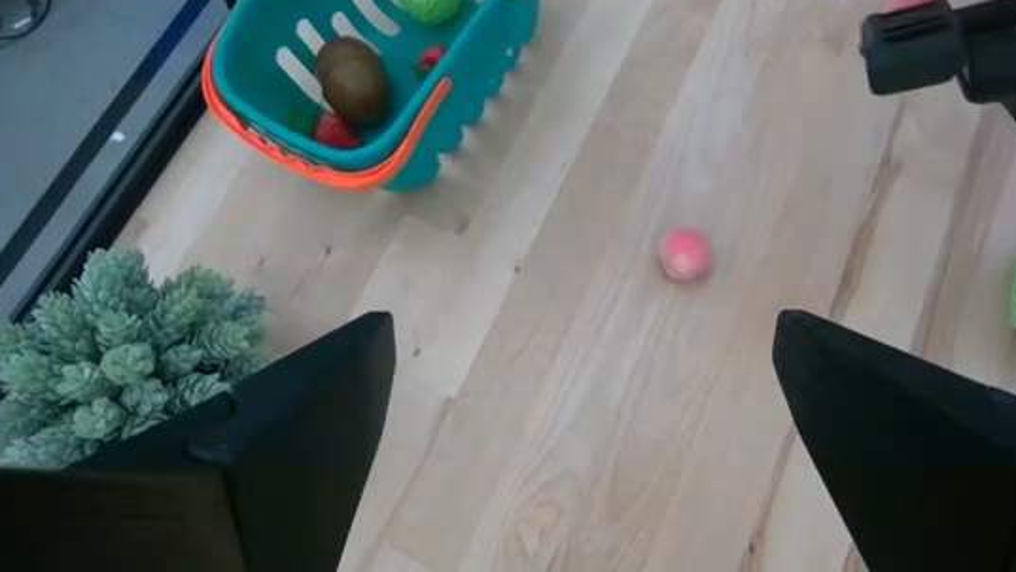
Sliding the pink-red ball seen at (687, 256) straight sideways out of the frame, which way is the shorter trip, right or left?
right
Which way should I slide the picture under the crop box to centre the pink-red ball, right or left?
left
